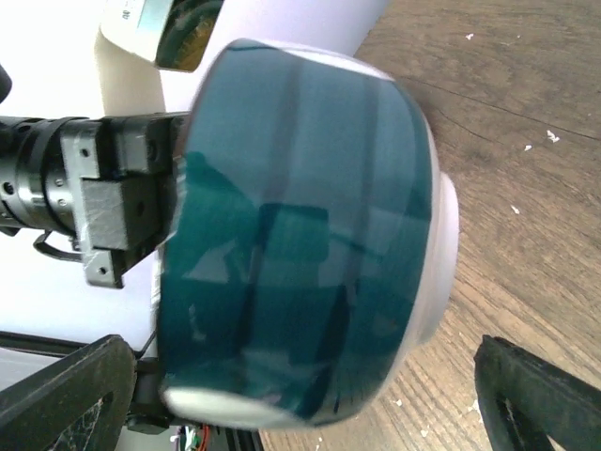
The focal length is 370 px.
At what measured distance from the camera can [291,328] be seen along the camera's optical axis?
0.080m

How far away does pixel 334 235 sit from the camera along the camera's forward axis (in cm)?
8.0

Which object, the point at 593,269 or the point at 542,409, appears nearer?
the point at 542,409

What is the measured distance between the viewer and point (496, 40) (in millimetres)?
395

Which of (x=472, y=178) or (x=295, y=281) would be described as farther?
(x=472, y=178)

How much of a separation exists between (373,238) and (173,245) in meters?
0.043

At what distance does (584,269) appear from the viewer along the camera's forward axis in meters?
0.264

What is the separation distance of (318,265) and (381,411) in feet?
1.071

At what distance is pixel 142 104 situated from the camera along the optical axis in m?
0.162

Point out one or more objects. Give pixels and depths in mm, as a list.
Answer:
- bowl (300, 244): 79 mm

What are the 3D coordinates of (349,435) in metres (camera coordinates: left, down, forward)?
(-0.051, 0.211, 0.365)

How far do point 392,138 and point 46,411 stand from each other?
90mm

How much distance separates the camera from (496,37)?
39.7cm

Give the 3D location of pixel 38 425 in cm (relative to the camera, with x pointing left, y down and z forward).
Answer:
(4.5, 3.4, 6.2)

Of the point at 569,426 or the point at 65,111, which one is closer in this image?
the point at 569,426

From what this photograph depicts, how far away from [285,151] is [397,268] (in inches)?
1.45

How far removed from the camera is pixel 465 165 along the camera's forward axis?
1.220ft

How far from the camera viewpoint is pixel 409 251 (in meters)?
0.085
